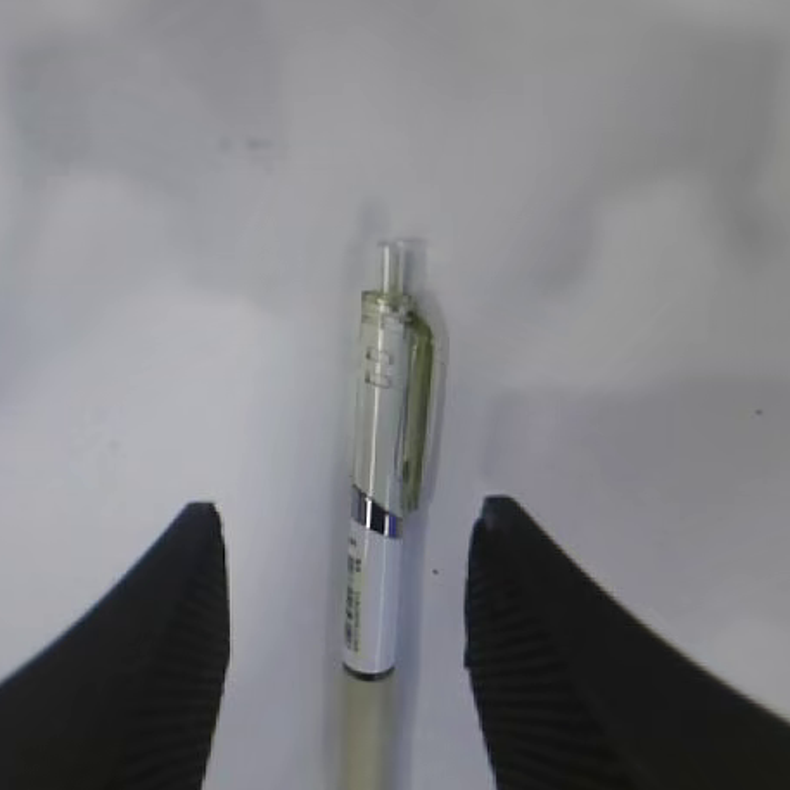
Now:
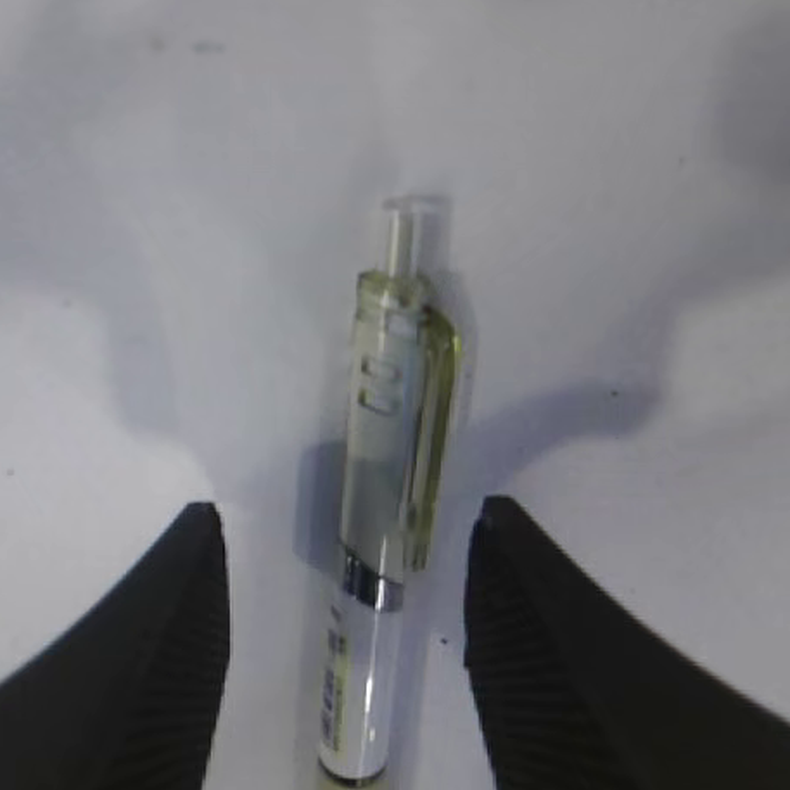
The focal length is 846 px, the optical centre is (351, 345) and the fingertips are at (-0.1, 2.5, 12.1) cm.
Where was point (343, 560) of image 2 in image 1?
[357, 500]
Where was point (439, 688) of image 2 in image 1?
[434, 611]
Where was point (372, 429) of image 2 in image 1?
[375, 399]
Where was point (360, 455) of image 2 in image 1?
[367, 419]
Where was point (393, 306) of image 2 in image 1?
[387, 311]
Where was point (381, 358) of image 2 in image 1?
[379, 348]
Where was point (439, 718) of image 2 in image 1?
[436, 637]
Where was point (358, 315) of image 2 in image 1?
[363, 320]
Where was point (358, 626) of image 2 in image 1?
[370, 549]
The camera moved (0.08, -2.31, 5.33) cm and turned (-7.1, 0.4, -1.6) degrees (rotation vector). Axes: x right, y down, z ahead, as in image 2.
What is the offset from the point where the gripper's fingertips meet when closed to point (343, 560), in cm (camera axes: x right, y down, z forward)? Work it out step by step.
In image 1: (357, 500)
Lens distortion: small
Corrected for the turn = (357, 500) rotated by (7.1, -0.4, 1.6) degrees = (348, 394)
Parallax in y = 394 − 560 = -166 px
Pixels from centre = 394 − 345 = 49 px
Depth = (focal length × move down − pixels from centre × move ahead) ÷ parallax = (846 × (-2.31) − 49 × 5.33) ÷ (-166) = (-1954.26 − 261.17) ÷ (-166) = -2215.43 ÷ (-166) = 13.3 cm
Right of the camera = (x − centre x) × depth ÷ focal length = (343 − 351) × 13.3 ÷ 846 = -0.1 cm
Down from the camera = (y − centre y) × depth ÷ focal length = (560 − 345) × 13.3 ÷ 846 = 3.4 cm
Offset = (right, down, depth) − fingertips = (-0.1, 3.4, 13.3) − (-0.1, 2.5, 12.1) = (0.0, 0.9, 1.2) cm
Between the fingers? maybe
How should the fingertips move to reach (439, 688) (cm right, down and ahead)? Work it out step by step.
In image 1: (434, 611)
Lens distortion: small
Corrected for the turn = (434, 611) rotated by (7.1, -0.4, 1.6) degrees = (420, 501)
Parallax in y = 501 − 688 = -187 px
Pixels from centre = 501 − 345 = 156 px
Depth = (focal length × move down − pixels from centre × move ahead) ÷ parallax = (846 × (-2.31) − 156 × 5.33) ÷ (-187) = (-1954.26 − 831.48) ÷ (-187) = -2785.74 ÷ (-187) = 14.9 cm
Right of the camera = (x − centre x) × depth ÷ focal length = (439 − 351) × 14.9 ÷ 846 = 1.5 cm
Down from the camera = (y − centre y) × depth ÷ focal length = (688 − 345) × 14.9 ÷ 846 = 6.0 cm
Offset = (right, down, depth) − fingertips = (1.5, 6.0, 14.9) − (-0.1, 2.5, 12.1) = (1.6, 3.5, 2.8) cm
Between the fingers? no
